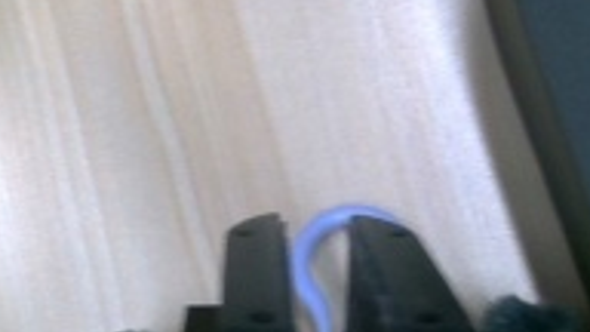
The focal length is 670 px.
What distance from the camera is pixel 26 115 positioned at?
165mm

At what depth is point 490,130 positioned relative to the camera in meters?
0.15

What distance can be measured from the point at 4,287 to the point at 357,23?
0.10 m

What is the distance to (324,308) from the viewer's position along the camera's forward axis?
0.14 meters

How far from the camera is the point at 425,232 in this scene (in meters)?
0.15

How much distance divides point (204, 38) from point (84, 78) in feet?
0.10

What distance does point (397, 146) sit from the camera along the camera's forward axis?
0.15 metres

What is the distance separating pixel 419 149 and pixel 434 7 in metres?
0.03

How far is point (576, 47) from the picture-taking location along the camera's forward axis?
14.7cm

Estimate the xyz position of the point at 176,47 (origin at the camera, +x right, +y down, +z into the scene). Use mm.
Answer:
(-29, -28, 163)

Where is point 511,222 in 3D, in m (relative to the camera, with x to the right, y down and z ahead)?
(0.046, 0.012, 0.144)

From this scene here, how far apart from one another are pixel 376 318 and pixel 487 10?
0.309 ft

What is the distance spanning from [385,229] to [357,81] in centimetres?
5.9

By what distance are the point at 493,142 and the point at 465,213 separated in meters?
0.02

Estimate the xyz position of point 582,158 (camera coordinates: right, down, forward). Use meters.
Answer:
(0.059, -0.001, 0.142)

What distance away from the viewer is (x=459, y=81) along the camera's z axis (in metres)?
0.15

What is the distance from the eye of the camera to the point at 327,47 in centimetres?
15.7

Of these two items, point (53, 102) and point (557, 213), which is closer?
point (557, 213)

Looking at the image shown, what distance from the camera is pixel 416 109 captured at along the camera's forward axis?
0.498 ft
